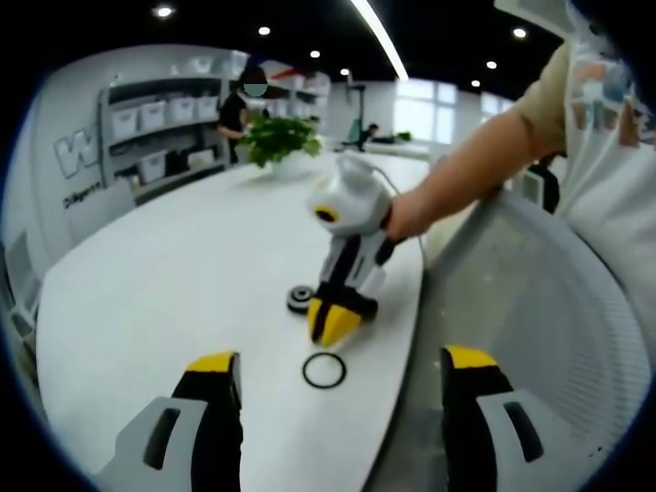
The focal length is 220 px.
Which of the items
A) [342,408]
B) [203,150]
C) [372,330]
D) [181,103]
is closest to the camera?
[342,408]

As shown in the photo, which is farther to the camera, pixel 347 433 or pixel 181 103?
pixel 181 103

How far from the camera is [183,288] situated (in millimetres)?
300

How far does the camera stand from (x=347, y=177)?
0.652 ft

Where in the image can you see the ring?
(305, 371)

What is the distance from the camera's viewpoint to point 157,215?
599 millimetres

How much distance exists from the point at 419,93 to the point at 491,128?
5188 mm

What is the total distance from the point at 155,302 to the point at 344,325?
1.029 feet

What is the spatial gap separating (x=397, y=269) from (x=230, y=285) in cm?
27.8

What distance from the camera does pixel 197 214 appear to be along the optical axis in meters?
0.579

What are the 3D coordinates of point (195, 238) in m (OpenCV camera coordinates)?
(-0.342, -0.034, 0.449)

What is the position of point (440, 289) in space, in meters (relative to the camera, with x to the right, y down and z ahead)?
(0.164, 0.059, 0.317)

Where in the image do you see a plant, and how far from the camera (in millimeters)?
(277, 138), 756 millimeters

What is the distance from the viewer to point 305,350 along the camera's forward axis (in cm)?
23.0

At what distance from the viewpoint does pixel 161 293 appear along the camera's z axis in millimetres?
283

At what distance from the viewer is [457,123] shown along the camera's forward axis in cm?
369.6

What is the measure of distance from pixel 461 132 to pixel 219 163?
4.731 metres

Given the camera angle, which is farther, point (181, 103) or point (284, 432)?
point (181, 103)

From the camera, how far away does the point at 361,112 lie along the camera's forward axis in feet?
6.175
